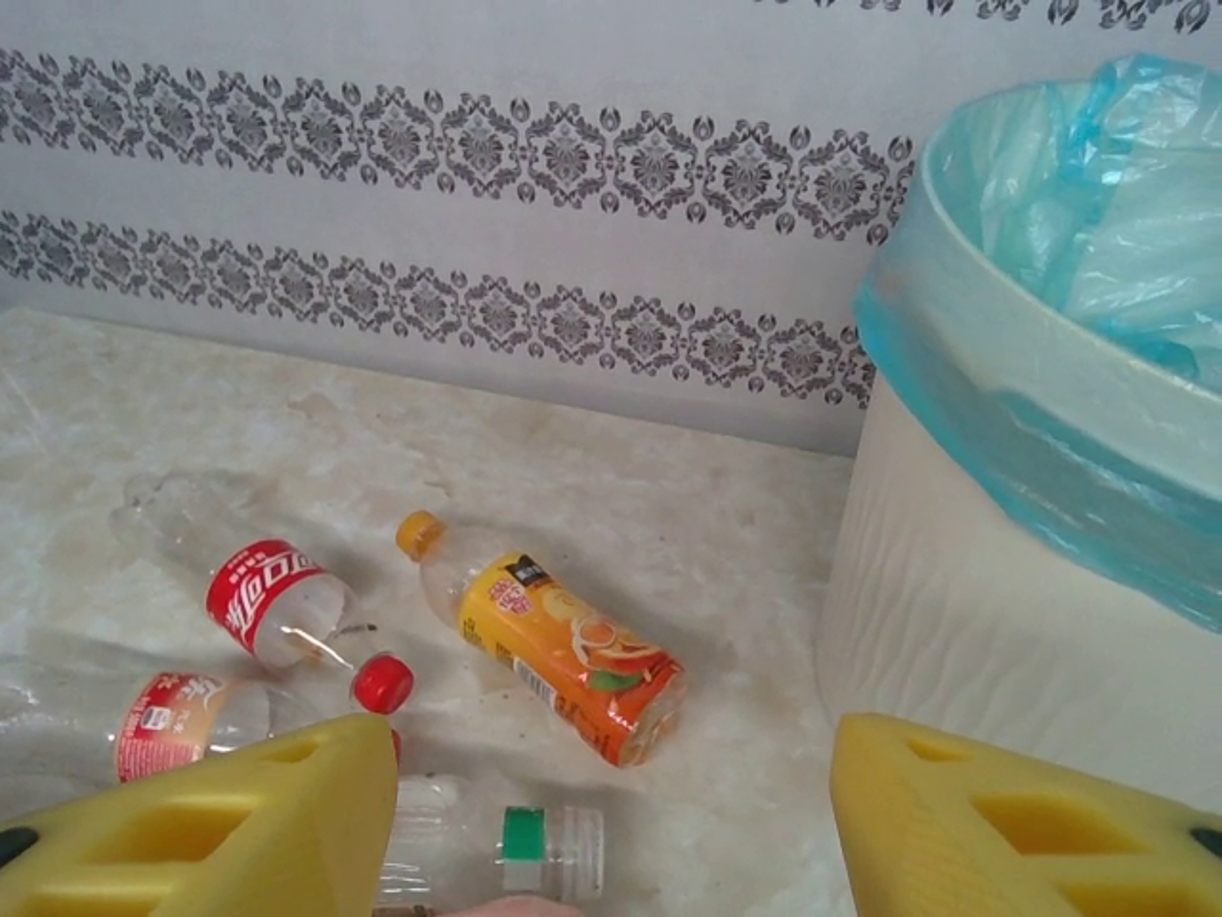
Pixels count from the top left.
If this photo were flipped top to bottom, would the orange bottle seen at (613, 682) appear to the left or right of the glossy red cap seen at (384, 682)? right
Camera's view: is rightward or leftward the way to push the orange bottle seen at (613, 682) so it ends up touching the glossy red cap seen at (384, 682)? leftward
